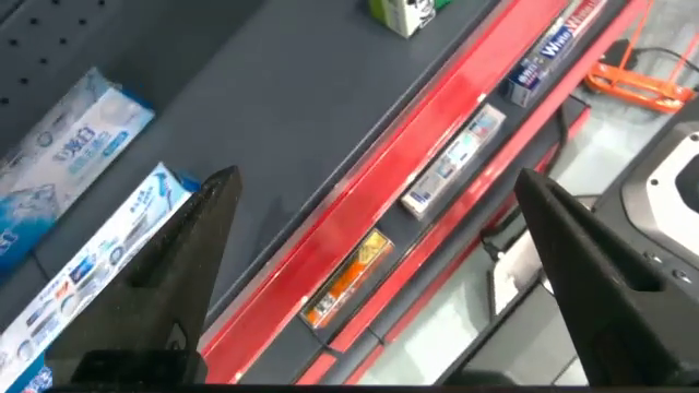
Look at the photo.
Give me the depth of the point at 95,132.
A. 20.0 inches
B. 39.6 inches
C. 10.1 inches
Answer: C
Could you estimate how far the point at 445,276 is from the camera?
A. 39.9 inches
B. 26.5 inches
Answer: A
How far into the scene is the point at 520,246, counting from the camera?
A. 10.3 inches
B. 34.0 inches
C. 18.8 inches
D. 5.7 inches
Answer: B
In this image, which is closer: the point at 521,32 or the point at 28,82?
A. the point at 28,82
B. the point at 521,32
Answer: B
